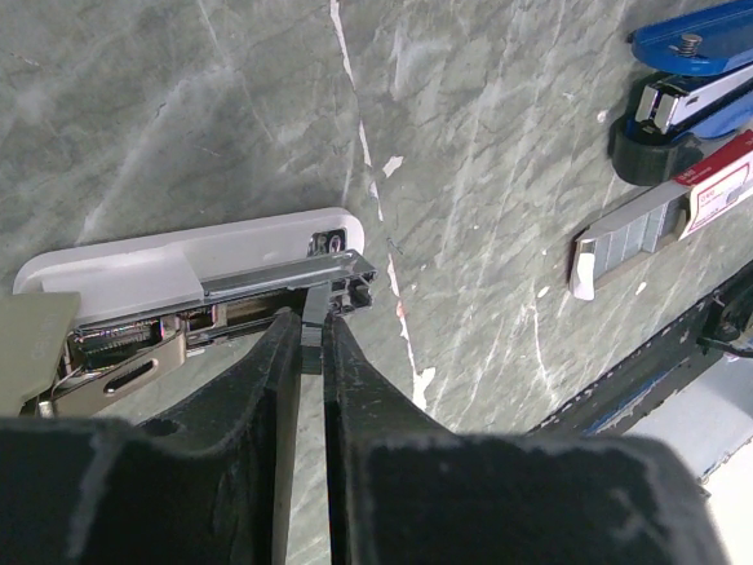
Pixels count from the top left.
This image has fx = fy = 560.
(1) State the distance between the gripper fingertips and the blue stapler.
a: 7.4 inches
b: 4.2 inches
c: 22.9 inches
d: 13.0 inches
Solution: a
